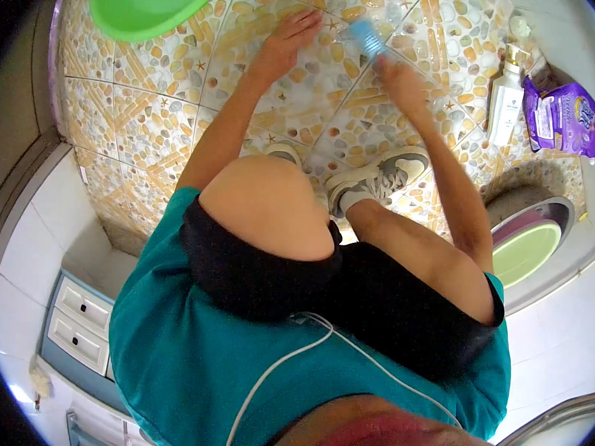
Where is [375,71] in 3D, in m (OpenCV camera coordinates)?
(0.146, -0.292, 0.349)

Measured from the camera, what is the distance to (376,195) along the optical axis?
0.473 m

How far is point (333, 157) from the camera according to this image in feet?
1.783

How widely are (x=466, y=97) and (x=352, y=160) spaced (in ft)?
1.079

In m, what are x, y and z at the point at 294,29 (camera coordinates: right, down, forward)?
(-0.013, -0.347, 0.299)

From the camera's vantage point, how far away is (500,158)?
16.36 inches

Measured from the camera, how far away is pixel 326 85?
0.396 m

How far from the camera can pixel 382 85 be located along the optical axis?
0.368 metres

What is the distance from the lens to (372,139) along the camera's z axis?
19.04 inches

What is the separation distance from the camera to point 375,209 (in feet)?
1.262

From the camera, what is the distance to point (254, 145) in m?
0.527

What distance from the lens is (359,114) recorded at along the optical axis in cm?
43.7

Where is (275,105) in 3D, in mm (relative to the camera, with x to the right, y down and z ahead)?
(-50, -252, 442)

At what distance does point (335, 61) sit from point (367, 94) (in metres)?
0.094

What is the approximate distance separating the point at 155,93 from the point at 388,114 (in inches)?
21.72

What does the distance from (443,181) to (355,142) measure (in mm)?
246
